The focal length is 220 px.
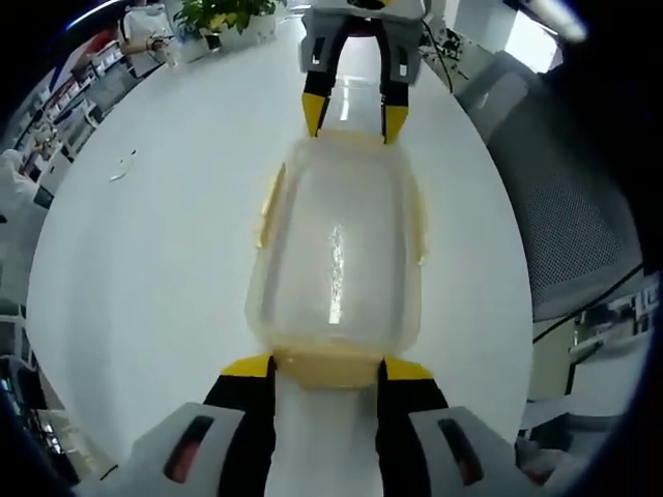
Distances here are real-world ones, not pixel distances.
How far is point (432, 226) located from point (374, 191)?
0.066 metres

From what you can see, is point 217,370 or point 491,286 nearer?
point 217,370

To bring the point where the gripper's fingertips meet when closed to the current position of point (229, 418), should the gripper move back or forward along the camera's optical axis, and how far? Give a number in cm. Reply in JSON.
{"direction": "back", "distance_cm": 7.4}

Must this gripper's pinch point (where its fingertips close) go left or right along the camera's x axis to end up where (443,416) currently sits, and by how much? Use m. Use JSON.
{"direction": "right", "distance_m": 0.041}

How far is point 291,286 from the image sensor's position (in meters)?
0.167

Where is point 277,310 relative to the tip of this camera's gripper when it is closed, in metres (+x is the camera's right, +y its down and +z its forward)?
(-0.034, -0.012, 0.027)

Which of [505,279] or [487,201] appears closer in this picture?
[505,279]

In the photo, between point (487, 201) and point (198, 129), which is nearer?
point (487, 201)

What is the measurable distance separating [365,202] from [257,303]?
0.390 ft

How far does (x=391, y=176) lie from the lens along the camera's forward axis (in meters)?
0.185

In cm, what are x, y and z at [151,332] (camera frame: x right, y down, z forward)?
(-17.0, 7.4, 15.1)

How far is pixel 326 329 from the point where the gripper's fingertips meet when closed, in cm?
1.4

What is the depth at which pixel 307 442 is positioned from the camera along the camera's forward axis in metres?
0.126

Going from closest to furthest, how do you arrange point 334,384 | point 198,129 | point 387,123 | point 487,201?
point 334,384
point 387,123
point 487,201
point 198,129

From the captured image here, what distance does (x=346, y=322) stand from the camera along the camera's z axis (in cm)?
14.1

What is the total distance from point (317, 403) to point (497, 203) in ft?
0.933

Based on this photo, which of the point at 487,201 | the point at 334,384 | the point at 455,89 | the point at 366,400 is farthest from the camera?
the point at 455,89

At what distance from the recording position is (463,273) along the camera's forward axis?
0.567 feet

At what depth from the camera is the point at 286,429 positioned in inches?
5.11

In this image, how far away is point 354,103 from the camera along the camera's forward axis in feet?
0.839

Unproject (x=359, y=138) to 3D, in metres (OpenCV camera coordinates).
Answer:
(0.030, -0.111, 0.184)

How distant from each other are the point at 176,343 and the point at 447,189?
0.307 metres

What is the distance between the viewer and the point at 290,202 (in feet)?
0.626

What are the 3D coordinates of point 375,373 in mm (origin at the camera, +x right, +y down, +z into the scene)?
(27, 66, 110)

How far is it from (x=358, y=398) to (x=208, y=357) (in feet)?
0.407

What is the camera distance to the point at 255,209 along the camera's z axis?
193mm

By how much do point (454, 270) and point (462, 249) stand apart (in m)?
0.026
